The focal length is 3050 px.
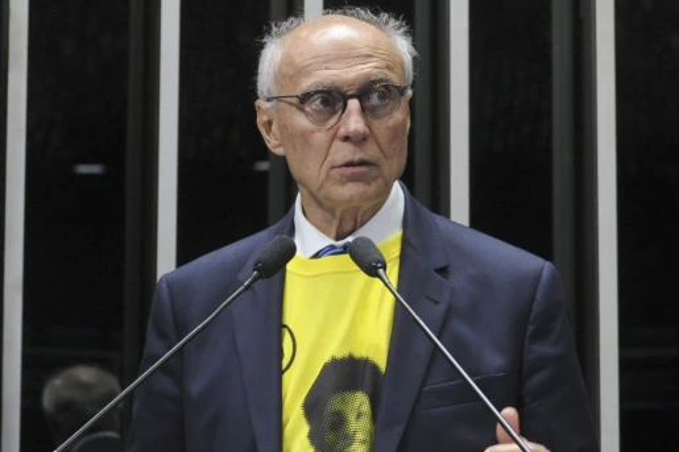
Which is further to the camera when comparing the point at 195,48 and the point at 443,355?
the point at 195,48

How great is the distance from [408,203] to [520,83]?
3.85 m

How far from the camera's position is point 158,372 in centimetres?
554

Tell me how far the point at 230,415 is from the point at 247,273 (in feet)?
1.28

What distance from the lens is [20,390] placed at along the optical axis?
8949 mm

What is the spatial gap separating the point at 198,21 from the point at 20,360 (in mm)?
1200

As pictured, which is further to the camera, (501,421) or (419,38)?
(419,38)

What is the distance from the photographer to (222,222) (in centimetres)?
922

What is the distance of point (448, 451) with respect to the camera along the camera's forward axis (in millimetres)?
5086

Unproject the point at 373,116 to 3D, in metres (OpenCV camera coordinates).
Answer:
(0.06, -0.20, 5.59)

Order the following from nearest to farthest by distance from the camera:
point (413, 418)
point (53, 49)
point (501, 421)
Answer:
point (501, 421), point (413, 418), point (53, 49)

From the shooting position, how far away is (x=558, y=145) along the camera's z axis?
9.51 metres

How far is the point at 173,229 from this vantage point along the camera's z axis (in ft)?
30.1

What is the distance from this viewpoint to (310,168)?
5.62m

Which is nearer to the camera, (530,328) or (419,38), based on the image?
(530,328)

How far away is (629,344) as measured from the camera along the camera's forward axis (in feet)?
30.8

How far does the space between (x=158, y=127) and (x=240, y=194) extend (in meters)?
0.33

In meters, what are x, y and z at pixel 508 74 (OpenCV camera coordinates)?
(0.53, -0.47, 9.51)

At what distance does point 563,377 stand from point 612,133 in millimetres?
4388

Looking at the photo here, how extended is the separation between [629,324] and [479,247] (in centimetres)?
388

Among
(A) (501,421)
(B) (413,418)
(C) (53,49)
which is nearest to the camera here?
(A) (501,421)

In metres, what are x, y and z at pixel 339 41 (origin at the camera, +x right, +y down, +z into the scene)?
(0.00, -0.34, 5.68)

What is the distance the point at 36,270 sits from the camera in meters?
9.07
